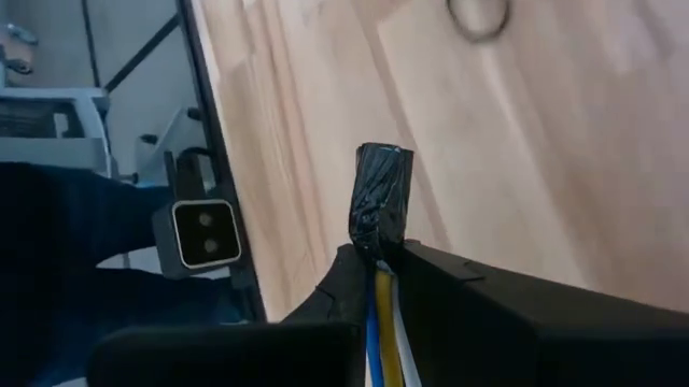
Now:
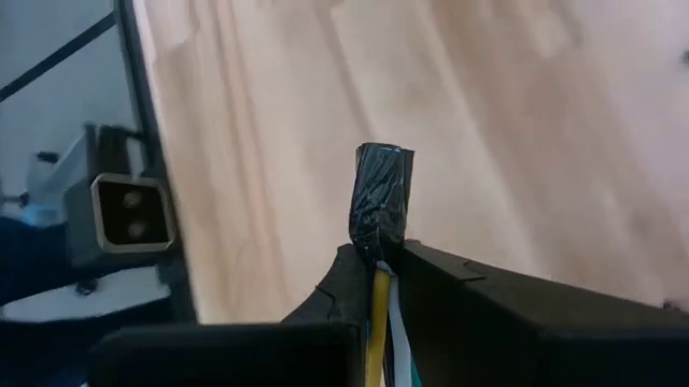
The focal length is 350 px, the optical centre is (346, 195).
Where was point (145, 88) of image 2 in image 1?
[212, 108]
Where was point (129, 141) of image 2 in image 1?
[201, 159]
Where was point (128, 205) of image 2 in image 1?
[204, 223]
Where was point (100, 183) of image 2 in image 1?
[178, 210]
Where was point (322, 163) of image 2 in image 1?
hidden
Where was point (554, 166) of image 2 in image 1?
[624, 203]
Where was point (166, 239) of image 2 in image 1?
[236, 253]
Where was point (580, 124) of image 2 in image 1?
[661, 156]
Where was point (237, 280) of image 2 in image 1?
[298, 291]
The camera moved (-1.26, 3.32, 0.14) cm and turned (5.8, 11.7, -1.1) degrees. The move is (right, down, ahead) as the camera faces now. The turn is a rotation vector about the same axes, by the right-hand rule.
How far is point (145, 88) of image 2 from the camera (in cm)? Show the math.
Match in image 1: (212, 108)
Lens distortion: small
With the camera's turn undone = (212, 108) rotated by (-5.8, -11.7, 1.1) degrees = (127, 134)
Disparity in y = 134 - 88 = 46 px
Pixels from centre = 134 - 195 = -61 px
Depth = (focal length * move down - pixels from centre * move ahead) / disparity = (350 * 3.32 - (-61) * 0.14) / 46 = (1162 - (-8.54)) / 46 = 1170.54 / 46 = 25.4 cm
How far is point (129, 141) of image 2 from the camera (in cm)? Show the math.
Match in image 1: (201, 159)
Lens distortion: small
With the camera's turn undone = (201, 159) rotated by (-5.8, -11.7, 1.1) degrees = (110, 189)
Disparity in y = 189 - 141 = 48 px
Pixels from centre = 189 - 195 = -6 px
Depth = (focal length * move down - pixels from centre * move ahead) / disparity = (350 * 3.32 - (-6) * 0.14) / 48 = (1162 - (-0.84)) / 48 = 1162.84 / 48 = 24.2 cm
